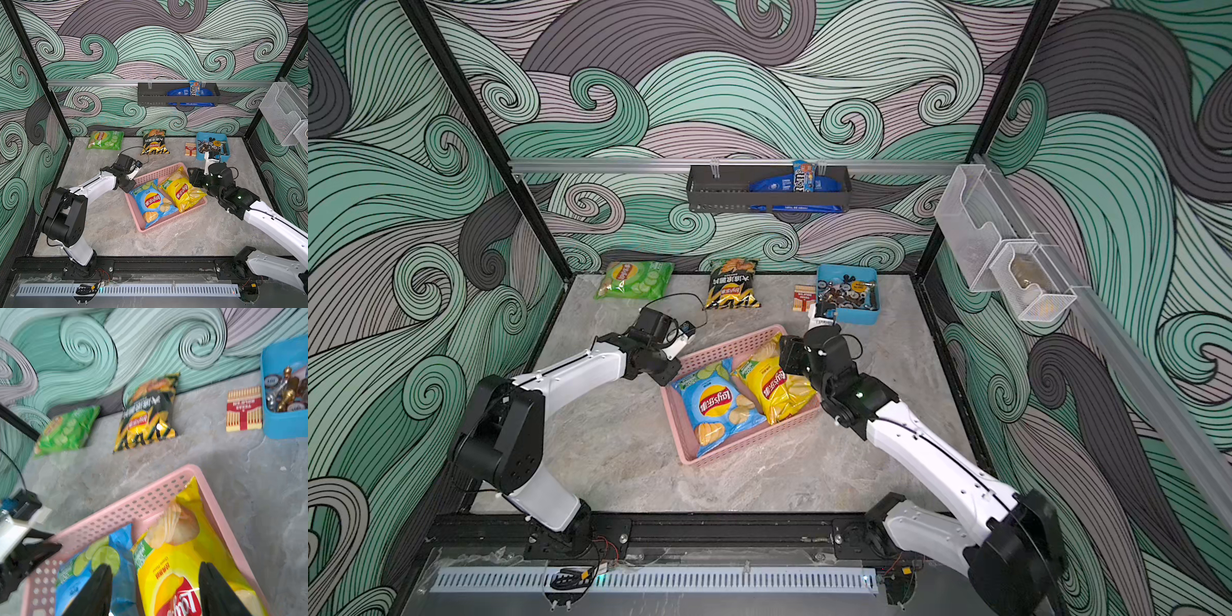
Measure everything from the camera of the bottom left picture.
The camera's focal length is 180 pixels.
- left or right the black-and-yellow bag seen at <146, 418>: Left.
- gripper lateral delta to the pink basket seen at <141, 505>: 2.2 cm left.
- the pink basket seen at <141, 505> distance from viewpoint: 33.9 cm.
- depth of the black-and-yellow bag seen at <146, 418>: 43.4 cm.
